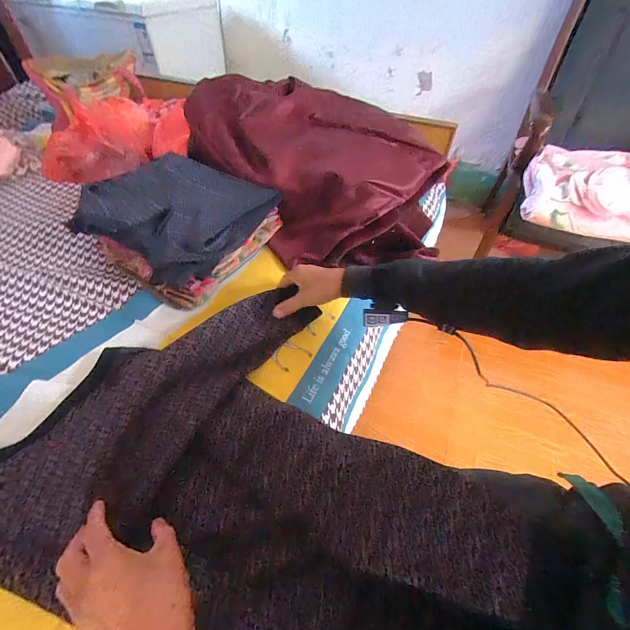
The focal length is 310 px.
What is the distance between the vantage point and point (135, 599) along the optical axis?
259mm

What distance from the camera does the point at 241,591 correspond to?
0.33m

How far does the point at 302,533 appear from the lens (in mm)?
374

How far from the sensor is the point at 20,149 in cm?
91.5

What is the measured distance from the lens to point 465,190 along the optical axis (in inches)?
65.35

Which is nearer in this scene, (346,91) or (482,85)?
(482,85)

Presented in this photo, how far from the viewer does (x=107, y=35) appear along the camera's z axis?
129.9 centimetres

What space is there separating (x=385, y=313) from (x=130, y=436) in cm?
38.3

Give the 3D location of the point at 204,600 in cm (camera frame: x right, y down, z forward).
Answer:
(-11.2, 28.9, 31.8)

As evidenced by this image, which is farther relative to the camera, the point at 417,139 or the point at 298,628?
the point at 417,139

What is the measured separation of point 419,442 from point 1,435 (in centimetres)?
99.5

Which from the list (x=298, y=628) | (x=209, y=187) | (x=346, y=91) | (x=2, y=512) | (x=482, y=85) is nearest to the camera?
(x=298, y=628)

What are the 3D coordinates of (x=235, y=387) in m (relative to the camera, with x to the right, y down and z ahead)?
(-0.116, 0.106, 0.460)

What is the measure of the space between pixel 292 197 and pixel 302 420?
48.6 centimetres

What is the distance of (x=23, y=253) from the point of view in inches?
27.80

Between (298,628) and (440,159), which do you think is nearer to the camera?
(298,628)

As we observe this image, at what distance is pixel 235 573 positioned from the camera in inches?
13.41

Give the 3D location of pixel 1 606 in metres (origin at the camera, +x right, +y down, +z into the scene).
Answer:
(-0.317, 0.295, 0.318)

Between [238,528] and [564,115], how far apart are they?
70.53 inches

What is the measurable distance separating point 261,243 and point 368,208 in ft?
0.80

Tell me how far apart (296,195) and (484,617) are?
0.71m

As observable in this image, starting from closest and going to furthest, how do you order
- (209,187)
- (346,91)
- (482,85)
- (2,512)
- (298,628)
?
(298,628) → (2,512) → (209,187) → (482,85) → (346,91)

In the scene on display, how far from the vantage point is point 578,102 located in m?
1.27
